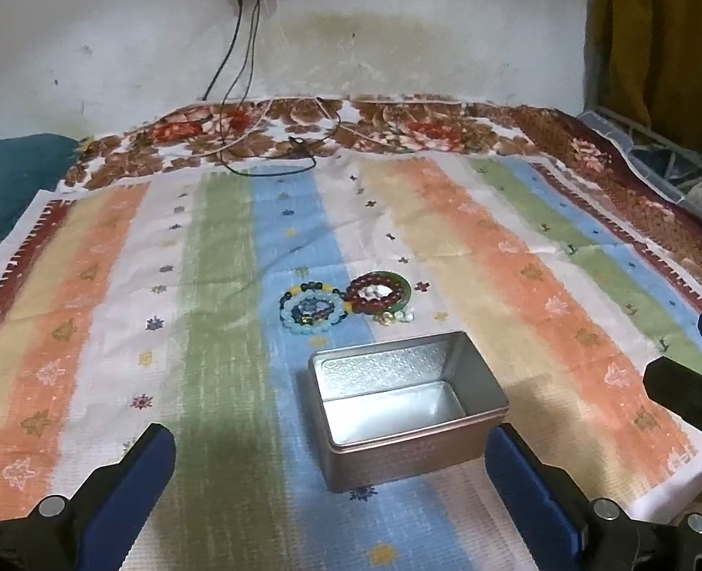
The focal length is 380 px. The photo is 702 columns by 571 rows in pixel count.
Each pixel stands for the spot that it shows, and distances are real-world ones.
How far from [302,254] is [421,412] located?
0.938ft

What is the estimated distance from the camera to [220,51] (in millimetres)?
879

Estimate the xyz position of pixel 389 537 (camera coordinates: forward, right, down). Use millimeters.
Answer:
(236, 31, 182)

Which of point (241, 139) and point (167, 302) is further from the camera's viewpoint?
point (241, 139)

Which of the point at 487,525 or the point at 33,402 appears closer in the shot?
the point at 487,525

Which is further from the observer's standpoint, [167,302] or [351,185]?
[351,185]

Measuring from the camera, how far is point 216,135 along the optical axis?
35.76 inches

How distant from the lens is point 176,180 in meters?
0.730

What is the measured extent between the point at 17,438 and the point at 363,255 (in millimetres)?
489

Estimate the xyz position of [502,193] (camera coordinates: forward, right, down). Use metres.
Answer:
(0.762, 0.324, -0.200)

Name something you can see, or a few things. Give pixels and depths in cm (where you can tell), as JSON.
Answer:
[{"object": "open metal tin", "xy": [408, 410], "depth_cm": 33.6}, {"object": "striped cloth", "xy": [211, 297], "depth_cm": 45.1}, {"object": "beaded bracelets", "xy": [314, 307]}, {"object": "green bangle", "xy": [383, 291]}]

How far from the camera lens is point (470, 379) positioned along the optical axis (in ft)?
1.060

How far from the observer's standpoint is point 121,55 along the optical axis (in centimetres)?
79.4

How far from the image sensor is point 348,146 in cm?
89.5

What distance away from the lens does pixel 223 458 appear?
0.282 meters

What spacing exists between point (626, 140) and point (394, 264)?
1.142 m

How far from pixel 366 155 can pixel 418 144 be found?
172 mm

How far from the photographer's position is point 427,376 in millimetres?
353
